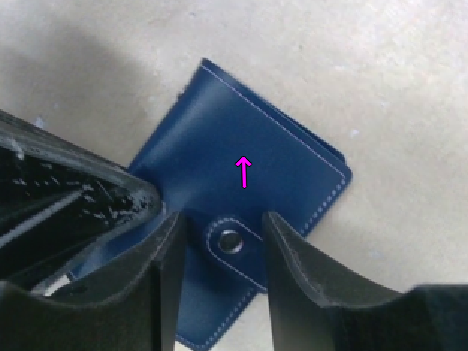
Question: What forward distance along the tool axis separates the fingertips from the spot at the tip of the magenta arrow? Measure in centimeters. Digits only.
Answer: 1.9

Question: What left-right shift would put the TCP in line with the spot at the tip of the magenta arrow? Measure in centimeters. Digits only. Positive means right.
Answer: 0.8

